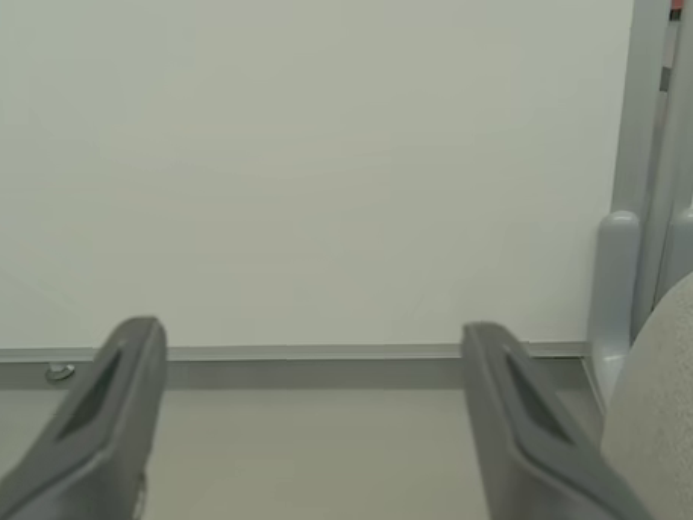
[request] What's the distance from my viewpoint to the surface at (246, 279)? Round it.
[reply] 80 centimeters
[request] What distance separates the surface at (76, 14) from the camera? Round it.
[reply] 68 centimeters
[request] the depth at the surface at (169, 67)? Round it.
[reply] 70 centimeters
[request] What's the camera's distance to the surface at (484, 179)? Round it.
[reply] 73 centimeters
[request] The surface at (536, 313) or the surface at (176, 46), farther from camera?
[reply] the surface at (536, 313)
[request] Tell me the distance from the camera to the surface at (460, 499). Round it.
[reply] 72 centimeters
